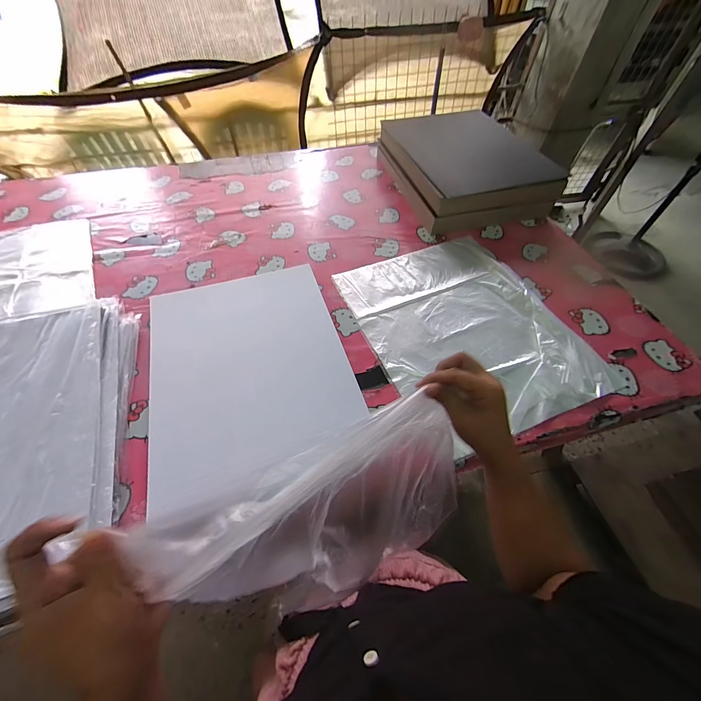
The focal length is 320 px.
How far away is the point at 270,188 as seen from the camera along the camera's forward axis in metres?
1.056

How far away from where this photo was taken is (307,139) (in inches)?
68.88

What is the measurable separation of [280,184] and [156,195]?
1.316 ft

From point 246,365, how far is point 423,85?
187.8 centimetres

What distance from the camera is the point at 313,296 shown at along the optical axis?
2.455 feet

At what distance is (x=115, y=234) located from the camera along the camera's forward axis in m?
0.906

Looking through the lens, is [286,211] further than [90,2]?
No

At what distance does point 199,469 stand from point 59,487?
0.199m

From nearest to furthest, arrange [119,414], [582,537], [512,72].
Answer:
[119,414], [582,537], [512,72]

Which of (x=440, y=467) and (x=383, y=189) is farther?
(x=383, y=189)

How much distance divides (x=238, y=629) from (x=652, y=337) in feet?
4.842

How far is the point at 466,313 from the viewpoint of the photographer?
74.2cm

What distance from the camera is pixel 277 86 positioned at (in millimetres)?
1553

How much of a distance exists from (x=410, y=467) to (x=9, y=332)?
82.7 centimetres

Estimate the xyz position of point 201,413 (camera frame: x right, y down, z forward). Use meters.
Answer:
(-0.282, 0.119, 0.603)

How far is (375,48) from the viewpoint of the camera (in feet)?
5.049

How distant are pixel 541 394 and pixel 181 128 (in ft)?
6.273

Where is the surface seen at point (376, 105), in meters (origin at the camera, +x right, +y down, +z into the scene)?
(0.142, -1.328, 1.724)

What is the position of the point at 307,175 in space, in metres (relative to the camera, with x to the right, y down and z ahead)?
(-0.148, -0.609, 1.110)

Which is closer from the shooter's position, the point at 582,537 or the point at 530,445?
the point at 530,445

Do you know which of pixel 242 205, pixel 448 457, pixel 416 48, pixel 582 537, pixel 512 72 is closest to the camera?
pixel 448 457

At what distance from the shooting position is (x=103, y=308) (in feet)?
2.249

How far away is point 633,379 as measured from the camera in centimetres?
63.1
